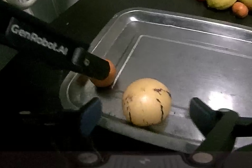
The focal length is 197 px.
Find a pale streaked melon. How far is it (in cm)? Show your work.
Position in the image: (147, 102)
Endpoints: (121, 102), (171, 102)
Apparent size = 171 - 121 = 50 px
Real size ~ 4.6 cm
Distance from the camera = focal length * real size / apparent size = 197 * 4.6 / 50 = 18.1 cm
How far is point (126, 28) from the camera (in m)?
0.308
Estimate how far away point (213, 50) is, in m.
0.265
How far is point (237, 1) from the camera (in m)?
0.327
